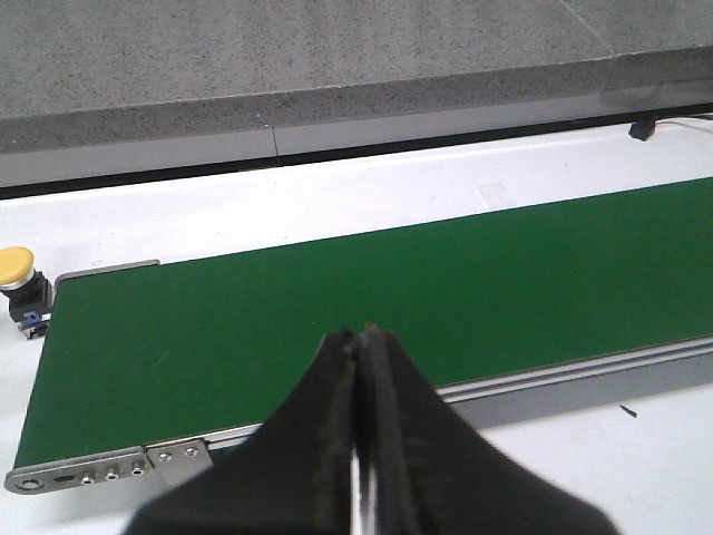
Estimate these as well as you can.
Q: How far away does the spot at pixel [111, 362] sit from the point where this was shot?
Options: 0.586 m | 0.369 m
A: 0.369 m
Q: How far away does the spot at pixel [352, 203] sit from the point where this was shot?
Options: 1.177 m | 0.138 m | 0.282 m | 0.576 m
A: 0.576 m
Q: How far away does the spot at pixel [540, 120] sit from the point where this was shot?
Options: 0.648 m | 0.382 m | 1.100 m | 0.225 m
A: 0.648 m
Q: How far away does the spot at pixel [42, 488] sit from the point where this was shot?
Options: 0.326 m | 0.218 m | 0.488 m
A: 0.326 m
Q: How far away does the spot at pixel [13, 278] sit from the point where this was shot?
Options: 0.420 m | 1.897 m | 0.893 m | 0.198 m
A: 0.420 m
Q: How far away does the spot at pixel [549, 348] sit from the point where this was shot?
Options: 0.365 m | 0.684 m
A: 0.365 m
